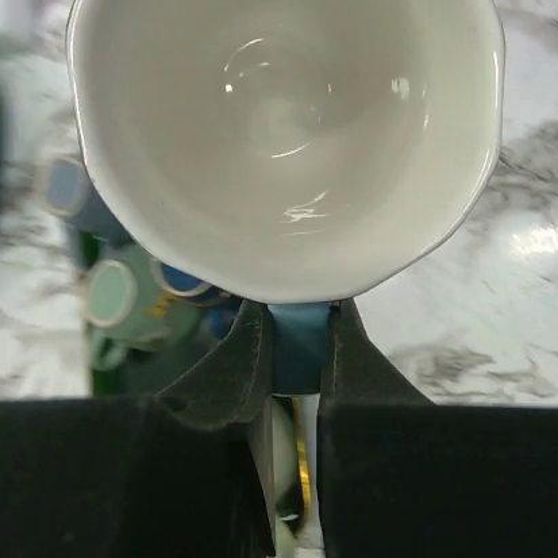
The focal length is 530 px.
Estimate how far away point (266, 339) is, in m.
0.108
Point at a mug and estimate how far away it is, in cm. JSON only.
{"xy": [288, 70], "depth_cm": 11.3}
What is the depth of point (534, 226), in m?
0.359
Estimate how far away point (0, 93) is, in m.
0.522
